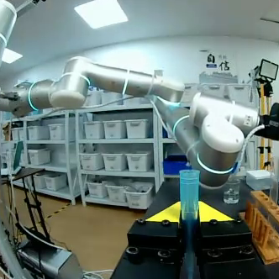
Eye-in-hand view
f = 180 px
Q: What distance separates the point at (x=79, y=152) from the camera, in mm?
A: I'd say 2513 millimetres.
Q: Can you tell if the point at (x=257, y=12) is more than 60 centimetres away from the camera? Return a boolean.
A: true
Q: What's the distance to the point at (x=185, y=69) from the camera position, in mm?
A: That's 2502 millimetres.
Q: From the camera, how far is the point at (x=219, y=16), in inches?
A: Somewhere near 71.8 inches.
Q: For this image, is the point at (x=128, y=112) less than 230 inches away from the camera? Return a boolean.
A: true
